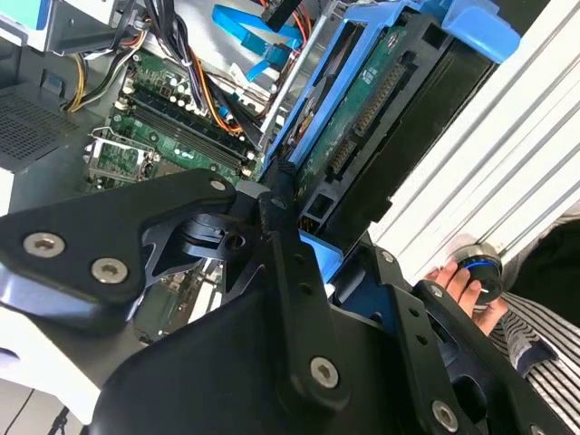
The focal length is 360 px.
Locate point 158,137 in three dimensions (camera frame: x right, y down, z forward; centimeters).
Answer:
(-14.9, -8.8, 40.9)

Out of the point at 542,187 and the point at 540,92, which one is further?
the point at 542,187

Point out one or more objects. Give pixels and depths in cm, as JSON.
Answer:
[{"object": "disk", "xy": [362, 118], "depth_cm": 11.5}, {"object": "round blue-ringed knob", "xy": [479, 266], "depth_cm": 46.3}, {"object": "motherboard", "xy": [173, 118], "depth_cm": 37.5}]

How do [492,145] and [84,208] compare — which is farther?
[492,145]

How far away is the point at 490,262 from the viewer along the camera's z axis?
46.8 centimetres

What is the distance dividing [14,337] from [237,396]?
0.143 feet

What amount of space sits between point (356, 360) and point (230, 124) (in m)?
0.323

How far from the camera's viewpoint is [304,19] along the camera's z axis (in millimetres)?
272

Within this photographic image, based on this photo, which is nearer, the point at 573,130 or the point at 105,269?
the point at 105,269

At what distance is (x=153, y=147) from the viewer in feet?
1.360

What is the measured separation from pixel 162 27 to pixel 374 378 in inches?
11.69

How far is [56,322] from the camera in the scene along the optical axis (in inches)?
2.56

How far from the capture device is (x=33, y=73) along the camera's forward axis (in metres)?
0.389

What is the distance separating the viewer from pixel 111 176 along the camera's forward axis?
0.423 meters

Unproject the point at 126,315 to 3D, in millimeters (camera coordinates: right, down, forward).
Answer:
(-31, 19, 68)

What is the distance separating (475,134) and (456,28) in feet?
1.172

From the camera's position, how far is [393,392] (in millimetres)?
77

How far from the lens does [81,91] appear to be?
365 mm
